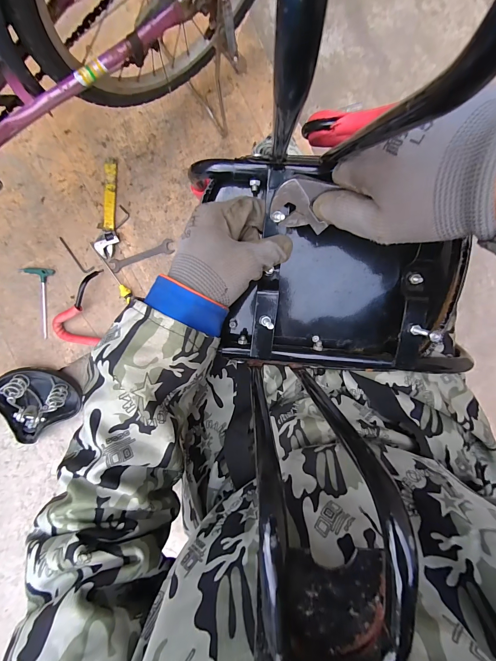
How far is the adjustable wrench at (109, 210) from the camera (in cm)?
74.8
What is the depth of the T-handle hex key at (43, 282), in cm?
77.9
